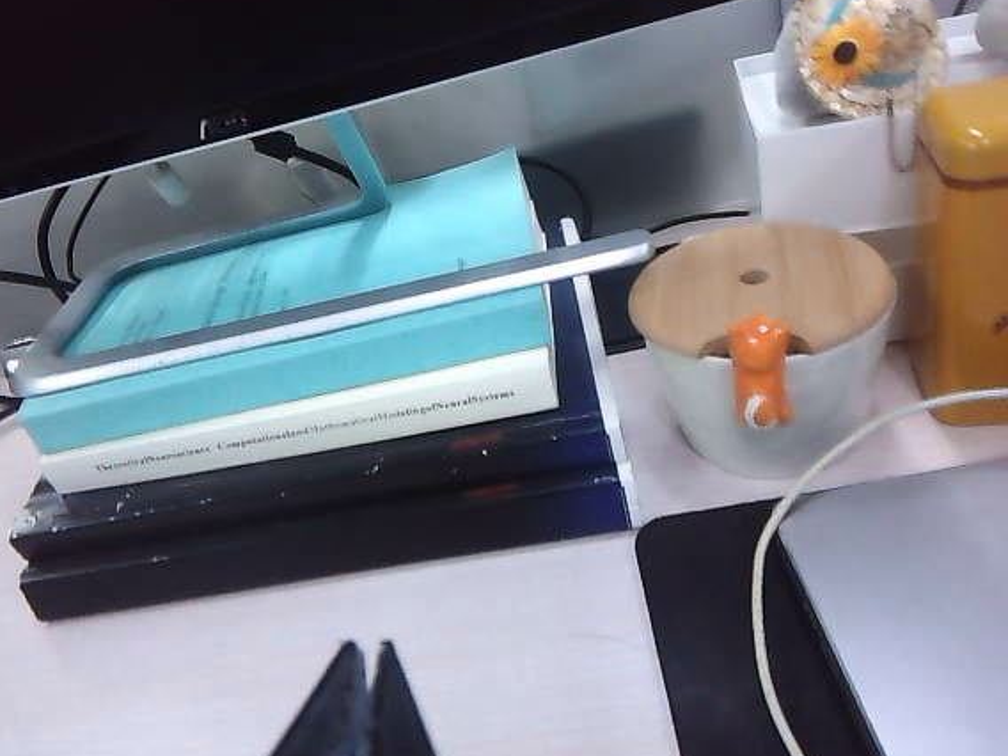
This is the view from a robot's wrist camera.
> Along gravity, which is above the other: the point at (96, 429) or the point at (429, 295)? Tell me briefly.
It's the point at (429, 295).
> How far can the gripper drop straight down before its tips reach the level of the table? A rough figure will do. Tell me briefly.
The drop is 197 mm.
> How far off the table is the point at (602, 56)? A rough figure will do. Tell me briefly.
It's 135 mm up.
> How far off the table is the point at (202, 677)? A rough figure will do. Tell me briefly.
It's 0 mm up.
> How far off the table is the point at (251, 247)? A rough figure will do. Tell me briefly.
Its height is 99 mm.
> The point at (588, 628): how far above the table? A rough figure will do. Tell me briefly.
Its height is 0 mm.
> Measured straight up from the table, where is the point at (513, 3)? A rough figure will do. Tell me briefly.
Its height is 207 mm.
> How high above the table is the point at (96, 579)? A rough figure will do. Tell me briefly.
Its height is 23 mm.
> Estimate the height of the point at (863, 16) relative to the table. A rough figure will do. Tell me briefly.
Its height is 166 mm.
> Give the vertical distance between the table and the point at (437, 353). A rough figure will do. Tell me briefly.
It's 83 mm up.
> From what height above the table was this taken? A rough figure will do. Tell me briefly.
It's 275 mm up.
